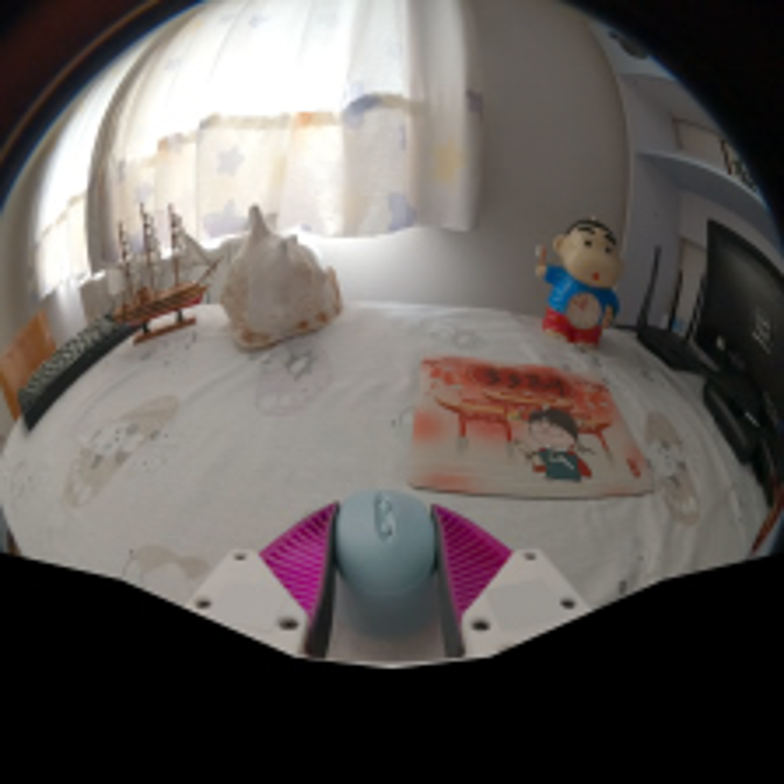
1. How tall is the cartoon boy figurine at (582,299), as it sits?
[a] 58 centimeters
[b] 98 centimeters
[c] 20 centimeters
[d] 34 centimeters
[c]
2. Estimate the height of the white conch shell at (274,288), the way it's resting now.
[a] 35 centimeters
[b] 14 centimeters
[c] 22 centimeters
[b]
